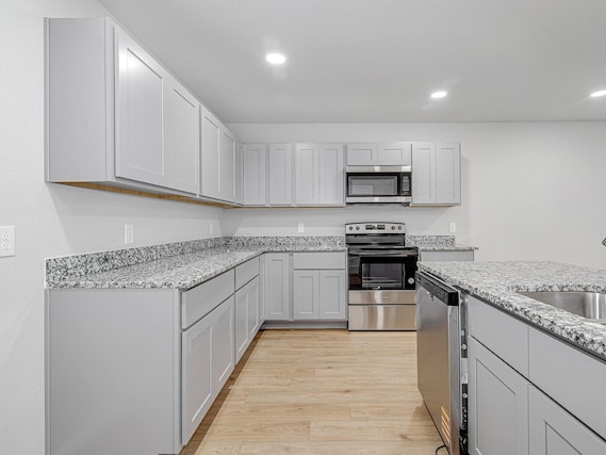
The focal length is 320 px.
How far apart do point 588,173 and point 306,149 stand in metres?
3.72

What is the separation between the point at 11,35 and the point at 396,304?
3510 mm

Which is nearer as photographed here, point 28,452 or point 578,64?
point 28,452

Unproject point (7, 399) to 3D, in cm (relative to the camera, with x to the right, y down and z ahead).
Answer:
(-125, 73, 140)

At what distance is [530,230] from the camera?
4.04m

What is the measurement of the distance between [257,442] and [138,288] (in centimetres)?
109

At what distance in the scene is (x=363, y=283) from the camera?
353 centimetres

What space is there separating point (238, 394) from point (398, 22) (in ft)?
9.03

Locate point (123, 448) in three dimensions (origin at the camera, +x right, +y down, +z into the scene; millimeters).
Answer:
(-847, 1041, 1539)

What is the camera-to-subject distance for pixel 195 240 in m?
3.30

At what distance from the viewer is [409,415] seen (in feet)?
6.55

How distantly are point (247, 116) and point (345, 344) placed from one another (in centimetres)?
286

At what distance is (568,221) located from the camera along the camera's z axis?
4020 mm

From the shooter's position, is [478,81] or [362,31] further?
[478,81]

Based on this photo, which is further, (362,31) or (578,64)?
(578,64)

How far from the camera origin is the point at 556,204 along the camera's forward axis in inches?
159

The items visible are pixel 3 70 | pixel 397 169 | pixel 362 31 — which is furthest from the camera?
pixel 397 169

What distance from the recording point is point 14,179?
1.43 metres

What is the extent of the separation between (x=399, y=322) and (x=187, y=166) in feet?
8.74

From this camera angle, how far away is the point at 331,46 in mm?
2307

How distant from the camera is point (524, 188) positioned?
4049 millimetres

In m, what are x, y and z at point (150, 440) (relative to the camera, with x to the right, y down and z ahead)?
(-0.72, 1.01, 1.54)

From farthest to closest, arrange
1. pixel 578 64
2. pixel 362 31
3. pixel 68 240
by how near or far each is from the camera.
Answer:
pixel 578 64
pixel 362 31
pixel 68 240
